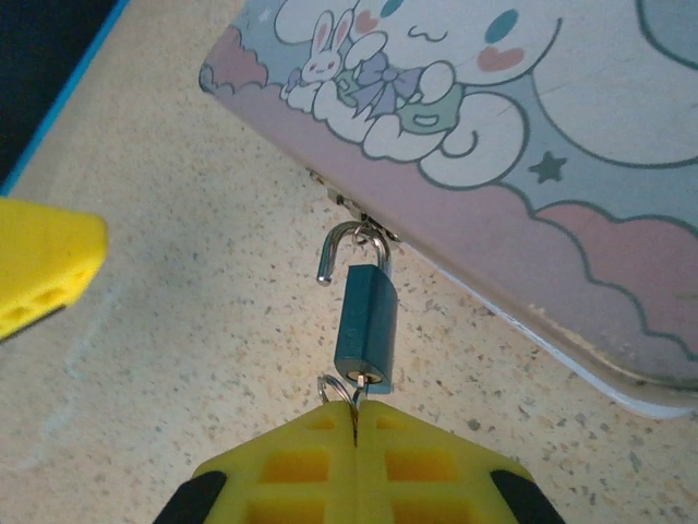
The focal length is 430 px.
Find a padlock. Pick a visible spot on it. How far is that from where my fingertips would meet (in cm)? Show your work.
Where the fingertips would meet: pixel (356, 425), depth ~ 9.3 cm
Padlock: pixel (364, 349), depth ~ 9.3 cm
Ahead = object depth - fingertip depth = 9.3 - 9.3 = 0.0 cm
Right of the fingertips ~ 0.2 cm
Down from the fingertips ~ -1.6 cm
Distance = sqrt(ahead**2 + right**2 + down**2) = sqrt(0.0**2 + 0.2**2 + (-1.6)**2) = 1.6 cm
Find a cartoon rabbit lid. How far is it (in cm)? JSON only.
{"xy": [517, 137], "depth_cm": 7.6}
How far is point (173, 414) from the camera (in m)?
0.206
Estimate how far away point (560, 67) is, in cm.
7.7
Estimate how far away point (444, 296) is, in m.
0.154
